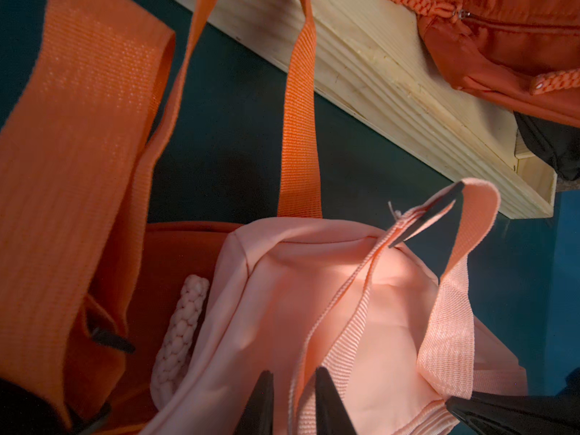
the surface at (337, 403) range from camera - 7 cm
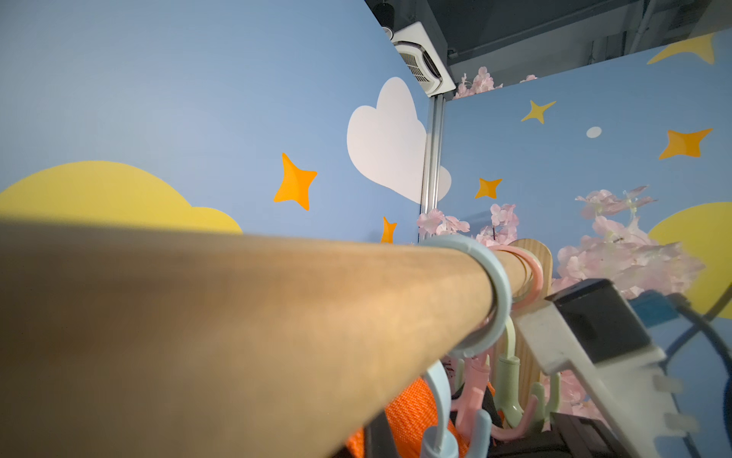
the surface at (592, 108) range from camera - 49 cm
